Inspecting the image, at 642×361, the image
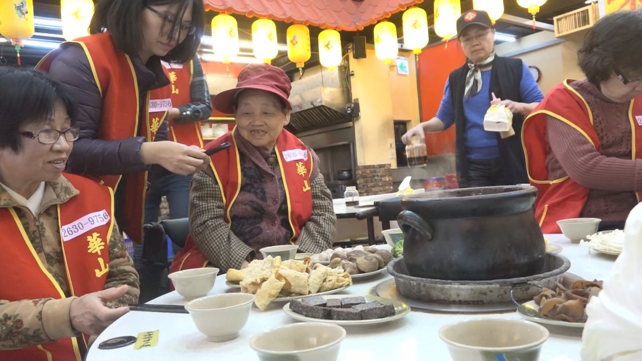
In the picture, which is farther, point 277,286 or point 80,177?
point 80,177

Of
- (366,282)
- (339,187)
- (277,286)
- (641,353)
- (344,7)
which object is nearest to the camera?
(641,353)

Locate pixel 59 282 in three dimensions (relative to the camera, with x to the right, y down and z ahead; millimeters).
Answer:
(-792, 310, 1385)

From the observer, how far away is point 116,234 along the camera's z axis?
61.2 inches

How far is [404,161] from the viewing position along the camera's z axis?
852cm

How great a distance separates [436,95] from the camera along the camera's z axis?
28.5 feet

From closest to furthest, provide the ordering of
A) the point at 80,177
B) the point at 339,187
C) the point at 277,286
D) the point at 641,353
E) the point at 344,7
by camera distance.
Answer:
the point at 641,353 < the point at 277,286 < the point at 80,177 < the point at 344,7 < the point at 339,187

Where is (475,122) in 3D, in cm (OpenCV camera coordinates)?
(108, -40, 319)

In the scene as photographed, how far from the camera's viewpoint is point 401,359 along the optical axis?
695 mm

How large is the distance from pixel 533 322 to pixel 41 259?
4.35ft

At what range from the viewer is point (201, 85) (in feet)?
10.1

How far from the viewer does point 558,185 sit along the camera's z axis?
2.09 meters

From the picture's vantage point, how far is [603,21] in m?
1.99

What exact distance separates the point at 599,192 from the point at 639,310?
5.92ft

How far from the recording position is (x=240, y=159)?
2035 millimetres

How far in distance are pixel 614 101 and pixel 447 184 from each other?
352cm

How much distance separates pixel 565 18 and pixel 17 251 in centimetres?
801

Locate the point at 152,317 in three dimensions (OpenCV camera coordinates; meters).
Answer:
(-0.39, 0.32, 1.06)

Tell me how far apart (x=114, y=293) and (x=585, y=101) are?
79.9 inches

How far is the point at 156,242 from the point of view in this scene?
2.19 metres

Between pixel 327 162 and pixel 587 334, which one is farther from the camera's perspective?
pixel 327 162

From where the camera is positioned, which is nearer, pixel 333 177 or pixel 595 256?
pixel 595 256

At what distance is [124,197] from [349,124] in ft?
21.1
